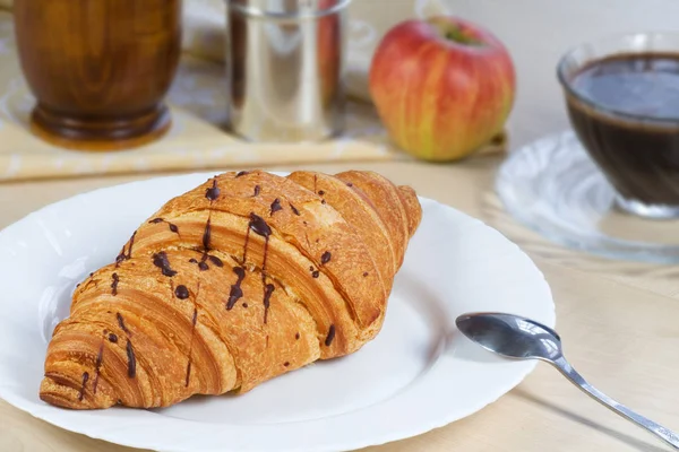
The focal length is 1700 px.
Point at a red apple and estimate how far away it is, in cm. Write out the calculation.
Position in the image: (441, 86)
Opposite edges: (383, 40), (498, 132)
Span in pixels = sqrt((498 - 383)**2 + (132 - 40)**2) = 147 px
Actual span ~ 7.7 cm
Distance from the camera = focal length * actual span / span in pixels = 1700 * 7.7 / 147 = 89.0 cm
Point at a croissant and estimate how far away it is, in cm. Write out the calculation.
Position in the image: (233, 289)
Opposite edges: (40, 388), (420, 208)
Span in pixels = sqrt((420 - 40)**2 + (388 - 208)**2) = 420 px
Actual span ~ 16.1 cm
Distance from the camera = focal length * actual span / span in pixels = 1700 * 16.1 / 420 = 65.2 cm
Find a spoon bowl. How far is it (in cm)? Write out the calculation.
Position in the image: (510, 336)
Opposite edges: (455, 321), (560, 348)
Span in pixels = sqrt((560 - 455)**2 + (348 - 321)**2) = 108 px
Actual span ~ 4.3 cm
Distance from the camera = focal length * actual span / span in pixels = 1700 * 4.3 / 108 = 67.7 cm
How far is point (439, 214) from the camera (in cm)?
76.9
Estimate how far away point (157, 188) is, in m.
0.78
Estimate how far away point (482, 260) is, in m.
0.73
